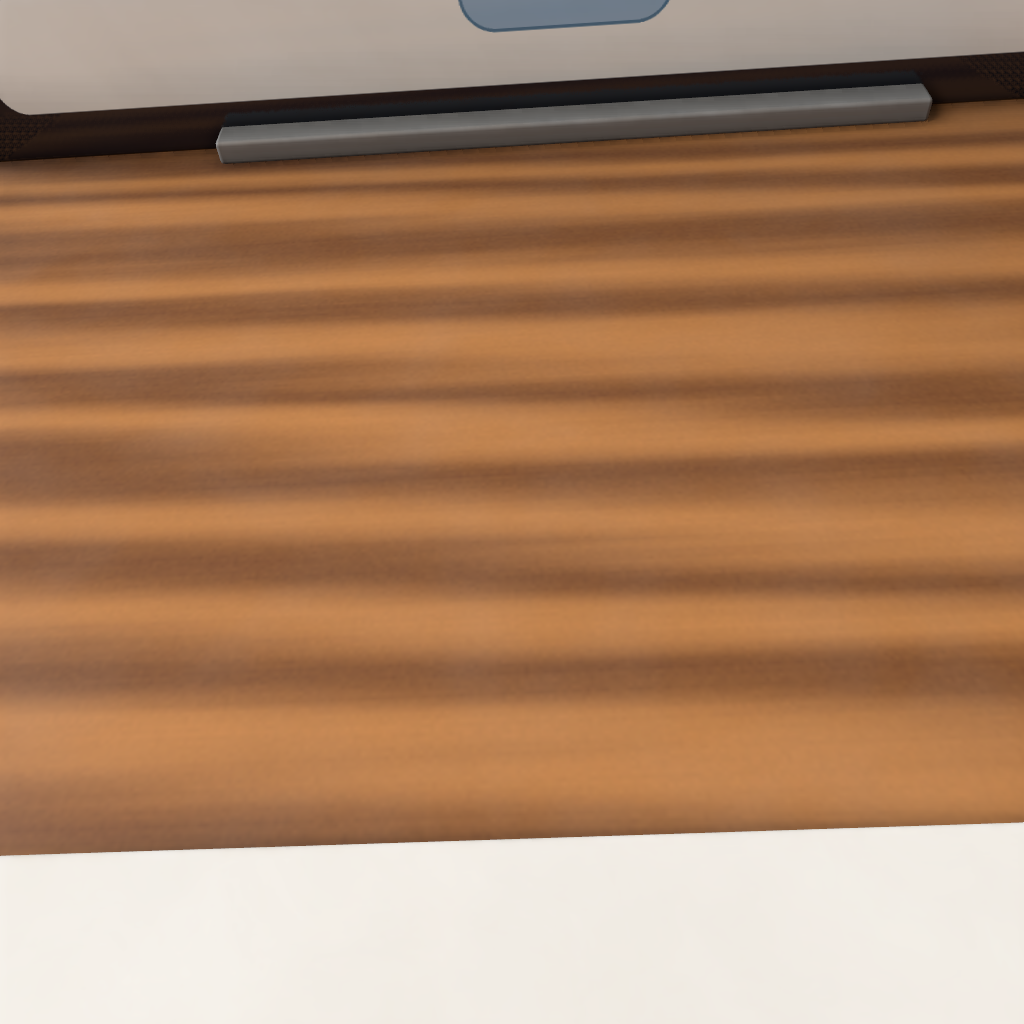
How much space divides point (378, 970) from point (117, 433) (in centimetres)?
20.5

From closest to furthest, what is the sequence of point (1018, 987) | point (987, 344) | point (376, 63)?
point (1018, 987)
point (987, 344)
point (376, 63)

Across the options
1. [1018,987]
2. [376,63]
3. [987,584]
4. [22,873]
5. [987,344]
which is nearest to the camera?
[1018,987]

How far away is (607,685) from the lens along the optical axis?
255mm

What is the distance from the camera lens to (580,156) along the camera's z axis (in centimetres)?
43.2

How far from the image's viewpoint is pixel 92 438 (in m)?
0.330

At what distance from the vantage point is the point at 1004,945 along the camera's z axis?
0.202 meters

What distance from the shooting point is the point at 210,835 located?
0.235 meters

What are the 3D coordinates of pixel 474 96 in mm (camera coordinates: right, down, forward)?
(-17, -187, 437)

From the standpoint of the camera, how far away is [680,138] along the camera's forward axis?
0.437 m

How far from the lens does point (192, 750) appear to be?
0.250m

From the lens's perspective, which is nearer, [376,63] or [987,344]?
[987,344]

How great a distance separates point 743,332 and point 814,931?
20.8 cm

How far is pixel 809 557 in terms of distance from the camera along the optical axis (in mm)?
278

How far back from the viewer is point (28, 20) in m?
0.410

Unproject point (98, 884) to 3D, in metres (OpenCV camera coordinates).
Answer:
(-0.095, 0.085, 0.222)

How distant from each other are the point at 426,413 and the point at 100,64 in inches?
9.53

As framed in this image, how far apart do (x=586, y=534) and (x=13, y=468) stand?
19.2cm

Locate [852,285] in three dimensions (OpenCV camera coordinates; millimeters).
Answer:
(126, -84, 359)

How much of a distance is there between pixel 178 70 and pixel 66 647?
0.279 m

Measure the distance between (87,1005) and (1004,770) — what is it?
0.214 meters

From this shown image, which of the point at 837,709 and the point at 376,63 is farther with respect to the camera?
the point at 376,63

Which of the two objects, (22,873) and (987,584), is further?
(987,584)
